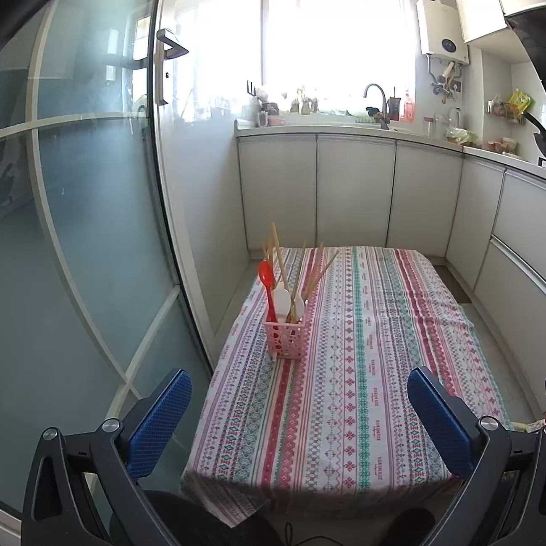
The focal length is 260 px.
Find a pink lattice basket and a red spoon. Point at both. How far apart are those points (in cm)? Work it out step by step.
Pink lattice basket: pixel (284, 340), depth ≈ 49.1 cm
Red spoon: pixel (265, 274), depth ≈ 46.5 cm
Difference across the image ≈ 12.9 cm
Depth difference = 49.1 - 46.5 = 2.6 cm
Straight-line distance = √(difference across the image² + depth difference²) = √(12.9² + 2.6²) = 13.2 cm
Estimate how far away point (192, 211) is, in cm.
78.0
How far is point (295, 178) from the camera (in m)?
1.239
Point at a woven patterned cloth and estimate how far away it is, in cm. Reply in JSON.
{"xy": [324, 433], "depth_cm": 39.0}
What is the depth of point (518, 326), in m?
0.749
